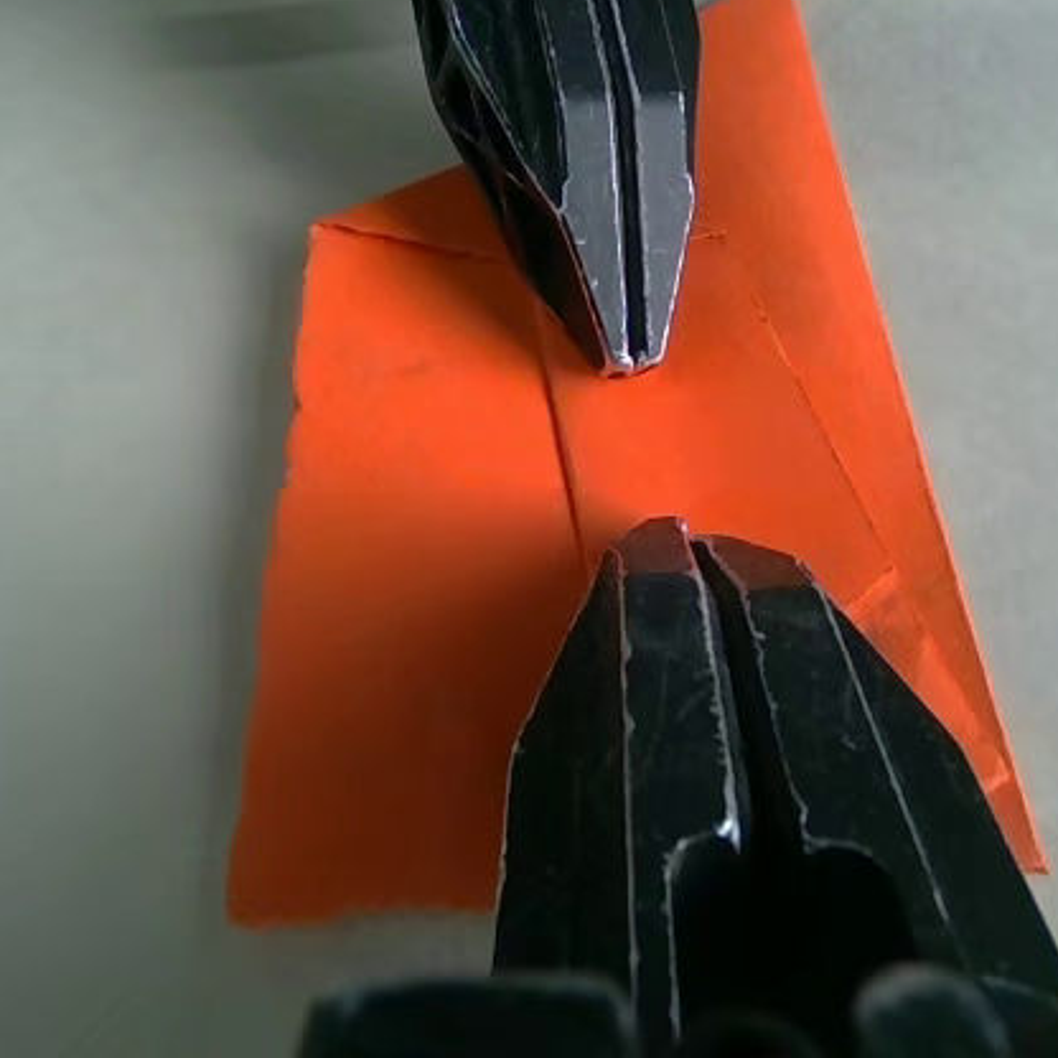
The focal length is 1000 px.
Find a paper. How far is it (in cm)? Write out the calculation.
Position in the image: (466, 471)
Edge pixels: (266, 603), (909, 417)
Span in pixels = sqrt((909 - 266)^2 + (603 - 417)^2) = 669 px
Actual span ≈ 7.6 cm
Depth = focal length * actual span / span in pixels = 1000 * 7.6 / 669 = 11.4 cm
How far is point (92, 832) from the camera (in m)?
0.088
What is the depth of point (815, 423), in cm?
11.9
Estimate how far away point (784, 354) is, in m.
0.125
